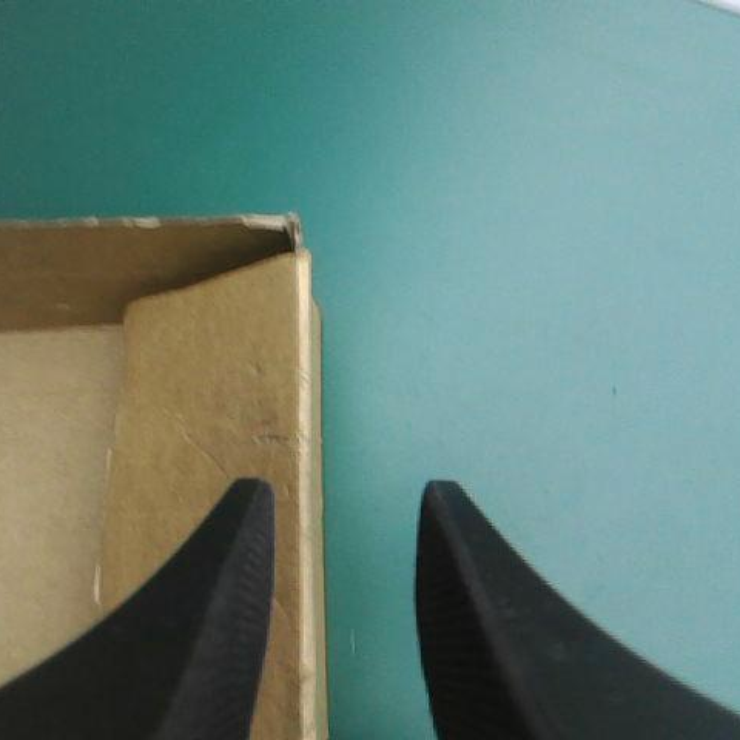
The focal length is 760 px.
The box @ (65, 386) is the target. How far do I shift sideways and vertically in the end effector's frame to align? left 13.0 cm; down 7.7 cm
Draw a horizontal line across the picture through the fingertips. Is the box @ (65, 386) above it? yes
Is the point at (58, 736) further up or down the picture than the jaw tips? down
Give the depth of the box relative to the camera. 36.0 cm
